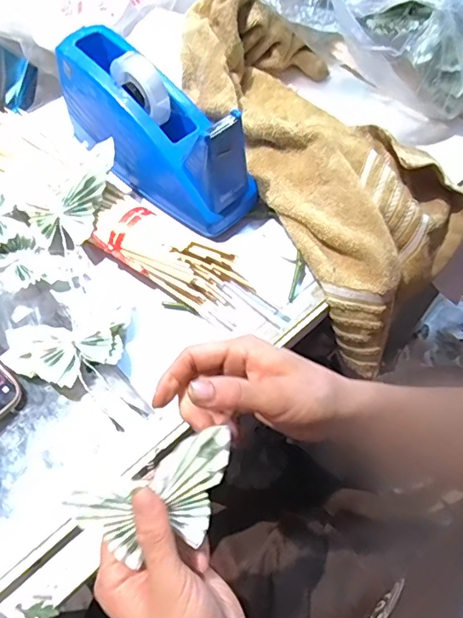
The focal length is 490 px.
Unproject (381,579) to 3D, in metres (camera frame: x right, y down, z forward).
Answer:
(0.150, 0.269, 0.491)

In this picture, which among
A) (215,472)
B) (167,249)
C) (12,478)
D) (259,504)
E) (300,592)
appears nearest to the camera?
(215,472)

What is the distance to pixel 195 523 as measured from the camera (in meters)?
0.294

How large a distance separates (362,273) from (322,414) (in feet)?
0.560

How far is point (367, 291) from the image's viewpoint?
43.2 centimetres

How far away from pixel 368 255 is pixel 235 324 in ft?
0.430

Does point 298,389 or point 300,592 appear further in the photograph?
point 300,592

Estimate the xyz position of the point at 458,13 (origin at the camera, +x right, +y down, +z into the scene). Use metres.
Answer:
(0.194, -0.253, 0.423)

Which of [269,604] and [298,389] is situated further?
[269,604]

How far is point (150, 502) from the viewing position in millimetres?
279

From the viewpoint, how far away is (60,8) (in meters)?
0.743

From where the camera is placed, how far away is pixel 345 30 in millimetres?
426

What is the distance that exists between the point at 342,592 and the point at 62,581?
268mm

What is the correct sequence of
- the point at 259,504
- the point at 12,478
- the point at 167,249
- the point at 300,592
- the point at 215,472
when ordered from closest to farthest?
the point at 215,472
the point at 12,478
the point at 167,249
the point at 300,592
the point at 259,504

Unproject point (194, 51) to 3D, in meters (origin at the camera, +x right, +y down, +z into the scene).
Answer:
(-0.037, -0.257, 0.493)

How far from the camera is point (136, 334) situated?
413 mm

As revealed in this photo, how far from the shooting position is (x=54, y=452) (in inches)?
14.40

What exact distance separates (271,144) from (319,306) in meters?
0.162

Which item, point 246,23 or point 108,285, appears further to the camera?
point 246,23

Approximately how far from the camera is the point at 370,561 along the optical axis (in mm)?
511

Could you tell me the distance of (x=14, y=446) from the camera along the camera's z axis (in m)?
0.369

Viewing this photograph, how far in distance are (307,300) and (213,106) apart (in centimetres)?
20.7

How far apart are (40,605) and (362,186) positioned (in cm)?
48.7
